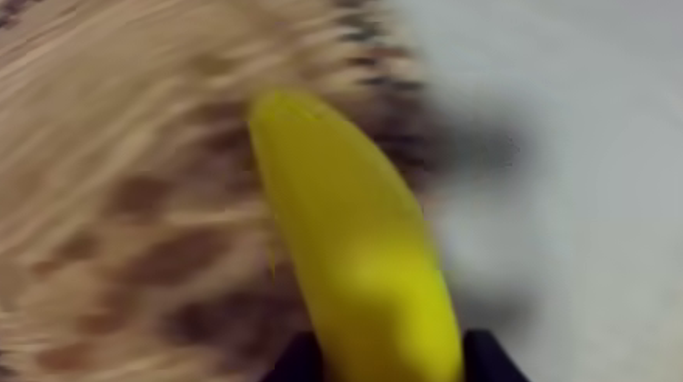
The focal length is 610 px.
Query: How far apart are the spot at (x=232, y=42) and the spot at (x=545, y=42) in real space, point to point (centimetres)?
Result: About 16.4 cm apart.
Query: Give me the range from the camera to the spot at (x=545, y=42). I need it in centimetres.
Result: 30.1 cm from the camera.
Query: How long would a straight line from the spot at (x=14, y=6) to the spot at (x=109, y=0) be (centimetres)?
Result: 6.4 cm or so.
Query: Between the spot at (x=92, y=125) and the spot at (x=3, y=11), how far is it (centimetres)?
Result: Straight line: 9.8 cm.
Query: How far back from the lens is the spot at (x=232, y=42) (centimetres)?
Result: About 30.1 cm from the camera.
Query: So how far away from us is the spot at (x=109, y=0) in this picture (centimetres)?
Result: Its depth is about 30.6 cm.
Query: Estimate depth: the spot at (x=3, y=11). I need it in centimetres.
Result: 30.6 cm, roughly.
